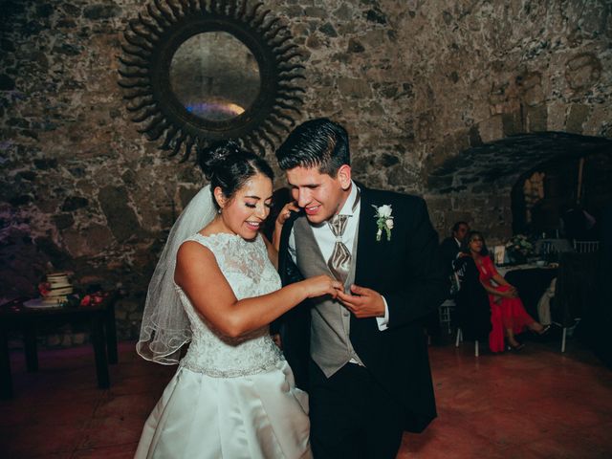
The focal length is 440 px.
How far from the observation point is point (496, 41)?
165 inches

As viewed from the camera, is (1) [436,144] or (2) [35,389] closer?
(2) [35,389]

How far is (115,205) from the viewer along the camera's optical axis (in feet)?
16.0

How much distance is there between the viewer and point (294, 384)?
1849 millimetres

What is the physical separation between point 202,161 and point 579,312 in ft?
12.9

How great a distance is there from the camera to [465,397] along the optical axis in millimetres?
3293

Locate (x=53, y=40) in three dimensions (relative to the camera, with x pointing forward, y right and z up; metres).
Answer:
(4.65, -2.69, 2.01)

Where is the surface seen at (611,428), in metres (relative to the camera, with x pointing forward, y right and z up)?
(2.74, 1.92, -1.25)

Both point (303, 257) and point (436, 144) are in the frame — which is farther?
point (436, 144)

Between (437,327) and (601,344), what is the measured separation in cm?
140

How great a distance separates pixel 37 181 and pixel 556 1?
525 centimetres

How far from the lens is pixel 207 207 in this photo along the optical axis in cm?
204

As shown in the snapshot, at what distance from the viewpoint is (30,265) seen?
4715mm

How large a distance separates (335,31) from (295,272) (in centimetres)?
432

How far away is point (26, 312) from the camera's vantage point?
3598 millimetres

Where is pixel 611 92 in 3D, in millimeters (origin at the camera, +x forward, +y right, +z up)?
(3422, 2392, 1075)

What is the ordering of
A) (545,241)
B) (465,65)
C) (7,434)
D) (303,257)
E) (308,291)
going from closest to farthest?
1. (308,291)
2. (303,257)
3. (7,434)
4. (465,65)
5. (545,241)

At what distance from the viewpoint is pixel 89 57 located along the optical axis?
15.5ft

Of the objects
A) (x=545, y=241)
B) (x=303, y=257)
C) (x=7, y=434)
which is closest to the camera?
(x=303, y=257)

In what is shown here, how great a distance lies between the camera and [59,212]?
4.76 metres

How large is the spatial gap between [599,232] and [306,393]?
6399 mm

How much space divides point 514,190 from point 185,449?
7.76m

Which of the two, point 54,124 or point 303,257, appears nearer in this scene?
point 303,257
